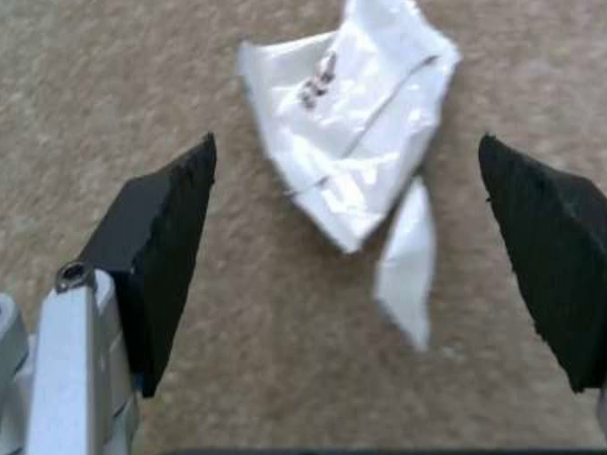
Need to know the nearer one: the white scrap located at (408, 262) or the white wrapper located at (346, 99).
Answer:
The white scrap sits closer.
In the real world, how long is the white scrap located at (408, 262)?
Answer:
close to 41 mm
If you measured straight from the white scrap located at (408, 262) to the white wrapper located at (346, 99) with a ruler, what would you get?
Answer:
roughly 46 mm
